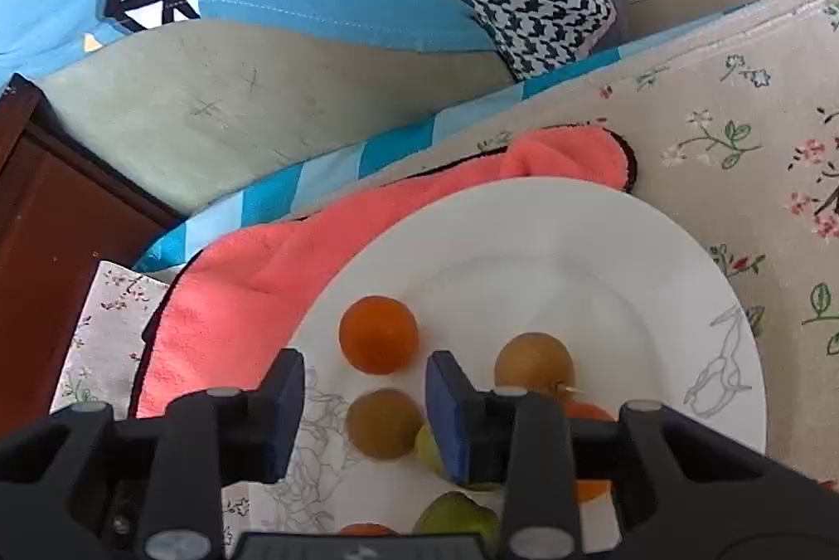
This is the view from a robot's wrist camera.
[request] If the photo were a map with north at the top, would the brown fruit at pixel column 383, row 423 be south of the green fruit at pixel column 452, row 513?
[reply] no
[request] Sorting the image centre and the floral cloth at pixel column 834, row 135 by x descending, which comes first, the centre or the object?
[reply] the object
